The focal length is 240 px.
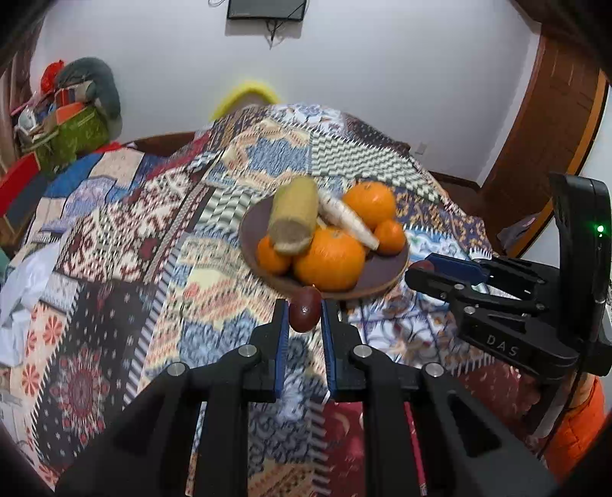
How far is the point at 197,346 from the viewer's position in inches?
6.31

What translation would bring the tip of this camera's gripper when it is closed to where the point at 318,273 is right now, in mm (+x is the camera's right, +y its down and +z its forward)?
(10, -13, 57)

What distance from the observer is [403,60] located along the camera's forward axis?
1023 millimetres

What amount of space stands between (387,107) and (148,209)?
155.0cm

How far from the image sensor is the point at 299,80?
111.3cm

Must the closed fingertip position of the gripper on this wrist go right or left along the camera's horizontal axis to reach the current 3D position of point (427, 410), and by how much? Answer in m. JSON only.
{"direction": "right", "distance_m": 0.038}

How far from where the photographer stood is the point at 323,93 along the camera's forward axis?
1.20m

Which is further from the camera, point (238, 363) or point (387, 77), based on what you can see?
point (387, 77)

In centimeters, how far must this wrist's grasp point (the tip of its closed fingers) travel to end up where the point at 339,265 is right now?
6.7

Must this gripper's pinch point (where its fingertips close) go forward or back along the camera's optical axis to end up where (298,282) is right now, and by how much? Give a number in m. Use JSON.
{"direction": "forward", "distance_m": 0.070}

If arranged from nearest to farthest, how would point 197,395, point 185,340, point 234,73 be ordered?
point 197,395
point 185,340
point 234,73

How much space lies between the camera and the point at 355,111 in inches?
51.68

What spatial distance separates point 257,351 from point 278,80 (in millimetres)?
1431

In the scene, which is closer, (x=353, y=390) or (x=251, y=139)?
(x=353, y=390)

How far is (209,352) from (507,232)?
6.619 feet

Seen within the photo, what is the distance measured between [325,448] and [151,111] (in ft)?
5.44

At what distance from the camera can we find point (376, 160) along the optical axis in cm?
47.6

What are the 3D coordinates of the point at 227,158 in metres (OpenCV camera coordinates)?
(-0.132, -0.147, 0.359)

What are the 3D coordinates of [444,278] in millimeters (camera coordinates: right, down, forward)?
(96, 23, 143)

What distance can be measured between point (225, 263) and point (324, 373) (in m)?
0.14

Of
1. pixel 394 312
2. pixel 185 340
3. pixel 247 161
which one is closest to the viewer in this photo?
pixel 185 340

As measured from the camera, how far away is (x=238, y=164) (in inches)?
15.10

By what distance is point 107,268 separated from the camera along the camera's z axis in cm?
19.5

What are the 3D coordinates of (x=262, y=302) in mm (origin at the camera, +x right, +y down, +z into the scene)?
(-40, 50, 204)

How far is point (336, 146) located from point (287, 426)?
512mm

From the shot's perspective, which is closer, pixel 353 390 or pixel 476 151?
pixel 353 390

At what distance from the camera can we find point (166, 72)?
88.3 cm
